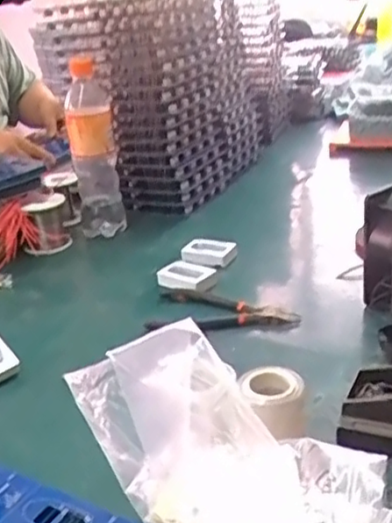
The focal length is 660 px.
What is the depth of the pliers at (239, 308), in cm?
69.4
